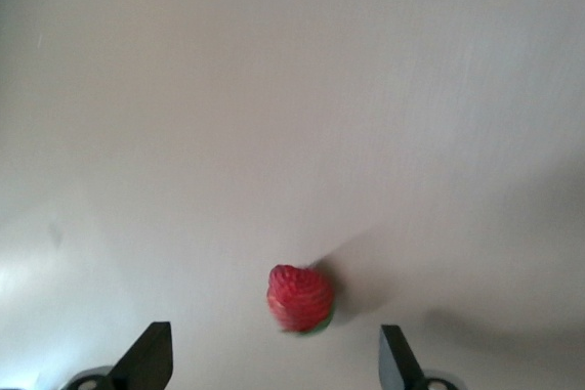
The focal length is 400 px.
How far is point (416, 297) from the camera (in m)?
0.172
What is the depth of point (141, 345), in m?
0.131
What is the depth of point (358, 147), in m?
0.179
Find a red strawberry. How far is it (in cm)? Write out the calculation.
Pixel: (300, 295)
Edges: (267, 296), (332, 302)
Size in the image = √((332 − 267)² + (302 − 296)²) = 65 px
Real size ≈ 3.2 cm
Depth = focal length × real size ÷ size in the image = 400 × 3.2 ÷ 65 = 19.7 cm
